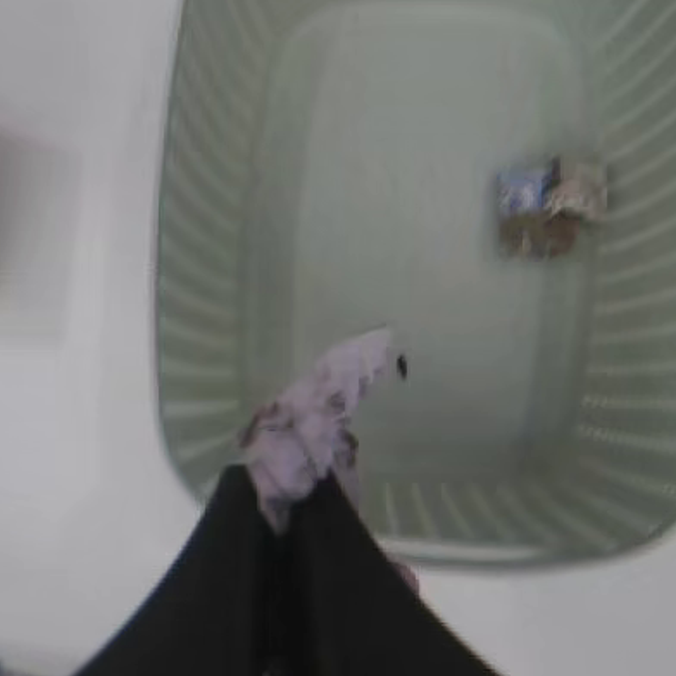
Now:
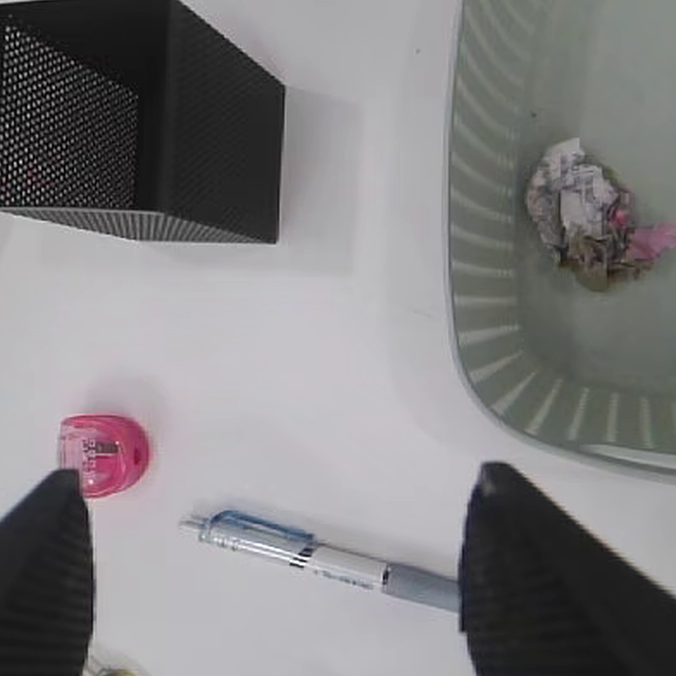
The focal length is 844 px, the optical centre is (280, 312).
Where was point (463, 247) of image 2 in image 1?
[175, 305]
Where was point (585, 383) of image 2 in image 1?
hidden
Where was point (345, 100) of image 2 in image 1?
[60, 156]
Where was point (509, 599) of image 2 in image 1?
on the gripper
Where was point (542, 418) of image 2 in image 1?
hidden
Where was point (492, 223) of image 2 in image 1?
[210, 285]
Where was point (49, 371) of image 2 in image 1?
out of view
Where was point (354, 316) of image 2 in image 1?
[63, 391]
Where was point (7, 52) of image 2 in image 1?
out of view
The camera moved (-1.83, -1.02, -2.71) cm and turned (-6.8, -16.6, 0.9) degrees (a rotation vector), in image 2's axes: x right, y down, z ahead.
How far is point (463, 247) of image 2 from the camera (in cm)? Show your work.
In image 1: (175, 305)
Lens distortion: small
Without the rotation = (175, 305) rotated by (6.8, 16.6, -0.9) degrees = (421, 203)
Disparity in y = 203 - 247 = -44 px
Pixels from centre = 203 - 312 = -109 px
Depth = (focal length × move down - pixels from centre × move ahead) / disparity = (844 × (-1.02) - (-109) × (-2.71)) / (-44) = (-860.88 - 295.39) / (-44) = -1156.27 / (-44) = 26.3 cm
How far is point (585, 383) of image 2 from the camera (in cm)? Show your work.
In image 1: hidden, so can't triangulate
Estimated depth ≈ 32.6 cm
